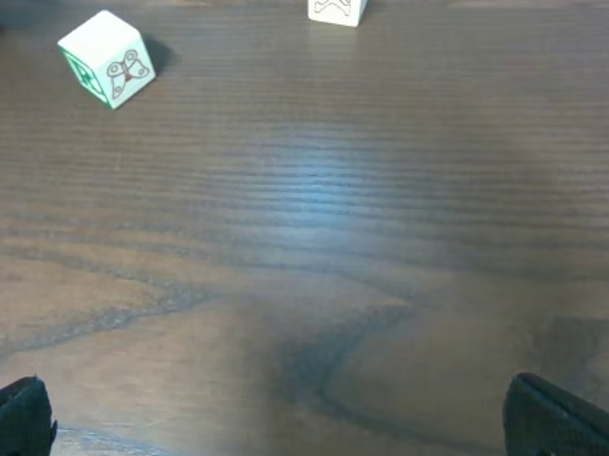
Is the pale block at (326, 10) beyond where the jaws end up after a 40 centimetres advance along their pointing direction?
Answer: No
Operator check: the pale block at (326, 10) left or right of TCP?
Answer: Right
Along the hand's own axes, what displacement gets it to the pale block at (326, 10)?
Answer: 3.0 centimetres right, 8.0 centimetres up and 21.2 centimetres forward
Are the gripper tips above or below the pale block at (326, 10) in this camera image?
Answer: Below
